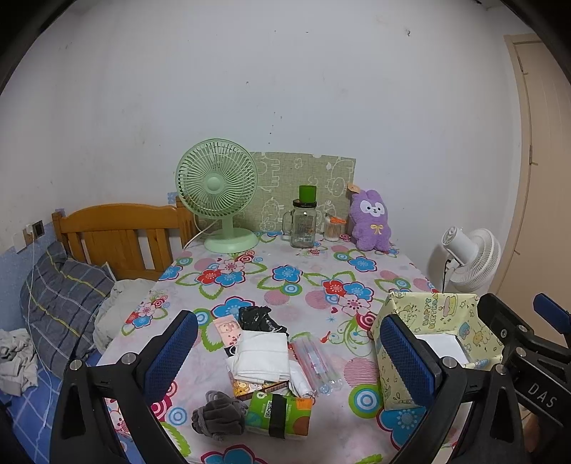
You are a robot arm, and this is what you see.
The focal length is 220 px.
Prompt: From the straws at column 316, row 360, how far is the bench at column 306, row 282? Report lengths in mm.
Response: 236 mm

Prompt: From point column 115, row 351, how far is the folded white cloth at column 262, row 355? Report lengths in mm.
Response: 270 mm

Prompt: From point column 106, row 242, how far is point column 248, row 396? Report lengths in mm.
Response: 957 mm

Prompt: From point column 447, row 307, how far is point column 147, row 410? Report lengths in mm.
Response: 407 mm

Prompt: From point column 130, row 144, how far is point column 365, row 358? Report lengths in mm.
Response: 995 mm

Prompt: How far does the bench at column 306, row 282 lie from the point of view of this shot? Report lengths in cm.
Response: 50.4 cm

